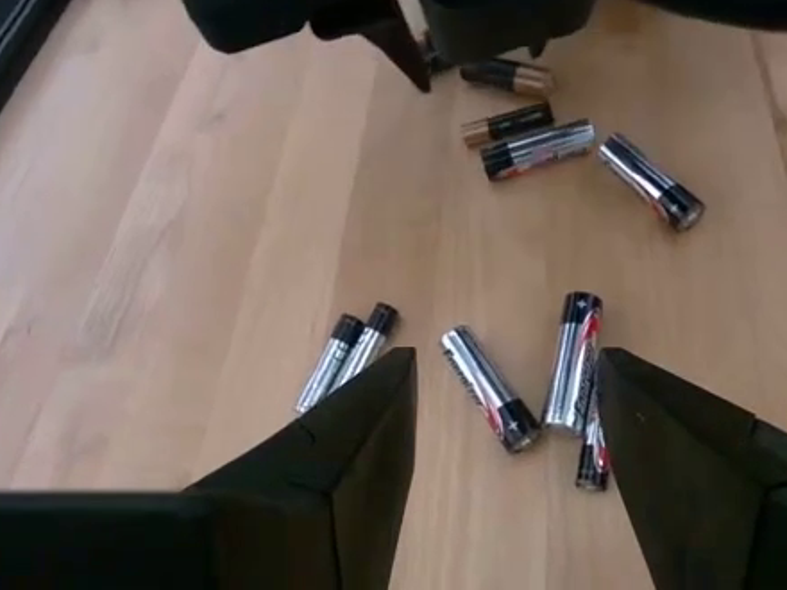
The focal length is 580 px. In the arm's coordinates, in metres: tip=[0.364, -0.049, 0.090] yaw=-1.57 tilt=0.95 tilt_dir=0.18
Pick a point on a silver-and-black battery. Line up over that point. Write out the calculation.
Silver-and-black battery: at (514, 422)
Going straight down, the gripper lands at: (572, 488)
Gap right in the image ≈ -0.016 m
Gap up in the image ≈ 0.020 m
Image right, in the arm's axes = (cos(yaw), sin(yaw)) = (cos(-1.57), sin(-1.57)) = (0.001, -1.000)
Image up, in the arm's axes = (-sin(yaw), cos(yaw)) = (1.000, 0.001)
Move = gap right × image right + gap up × image up = -0.016 × (0.001, -1.000) + 0.020 × (1.000, 0.001) = (0.020, 0.016) m
New position = tip + move = (0.364, -0.049) + (0.020, 0.016) = (0.384, -0.033) m
Distance to move = √(0.020² + 0.016²) = 0.026 m
Already lined up (within 0.02 m)? 0.026 ≥ 0.02, so no
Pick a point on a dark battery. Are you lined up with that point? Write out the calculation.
Dark battery: at (533, 117)
Going straight down, the gripper lands at: (572, 488)
Gap right in the image ≈ 0.000 m
Gap up in the image ≈ 0.160 m
Image right, in the arm's axes = (cos(yaw), sin(yaw)) = (cos(-1.57), sin(-1.57)) = (0.001, -1.000)
Image up, in the arm's axes = (-sin(yaw), cos(yaw)) = (1.000, 0.001)
Move = gap right × image right + gap up × image up = 0.000 × (0.001, -1.000) + 0.160 × (1.000, 0.001) = (0.160, 0.000) m
New position = tip + move = (0.364, -0.049) + (0.160, 0.000) = (0.524, -0.049) m
Distance to move = √(0.160² + 0.000²) = 0.160 m
Lined up (within 0.02 m)? 0.160 ≥ 0.02, so no
